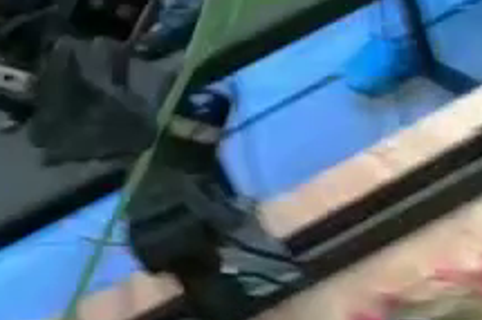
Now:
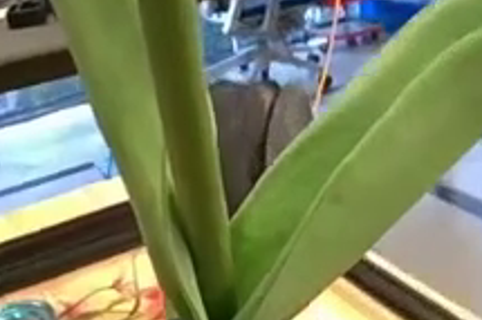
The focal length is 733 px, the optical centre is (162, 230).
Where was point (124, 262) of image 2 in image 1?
[436, 239]
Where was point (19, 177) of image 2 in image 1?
[263, 104]
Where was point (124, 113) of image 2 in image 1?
moved
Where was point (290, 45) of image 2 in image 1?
out of view
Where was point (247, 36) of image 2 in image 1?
out of view
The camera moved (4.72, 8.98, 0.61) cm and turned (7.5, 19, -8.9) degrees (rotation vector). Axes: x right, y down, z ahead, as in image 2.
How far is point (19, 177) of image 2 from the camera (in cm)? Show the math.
In image 1: (263, 104)
Lens distortion: small
Without the rotation = (263, 104) rotated by (-7.5, -19, 8.9) degrees = (29, 199)
Shift in y = 199 - 177 = 22 px
Pixels from centre = 199 - 230 = -31 px
Depth = (focal length · move down - pixels from centre · move ahead) / shift = (733 · 8.98 - (-31) · 0.61) / 22 = (6582.34 - (-18.91)) / 22 = 6601.25 / 22 = 300.1 cm
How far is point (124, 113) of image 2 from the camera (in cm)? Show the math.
In image 1: it moved, so can't triangulate
Depth ≈ 8.8 cm
